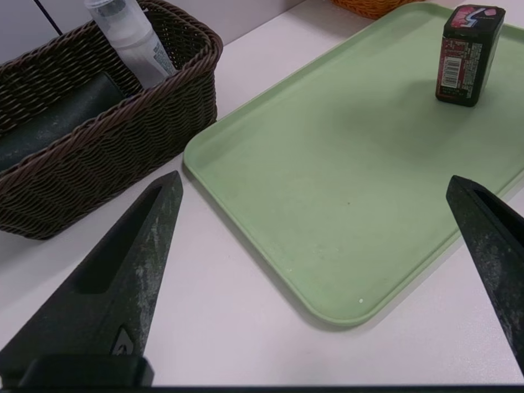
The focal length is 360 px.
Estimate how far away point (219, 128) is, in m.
0.408
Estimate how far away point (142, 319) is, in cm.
8.7
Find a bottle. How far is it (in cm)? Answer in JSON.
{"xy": [115, 9], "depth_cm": 29.2}
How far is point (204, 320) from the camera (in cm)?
28.0
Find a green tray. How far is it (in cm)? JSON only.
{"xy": [327, 163], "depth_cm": 35.0}
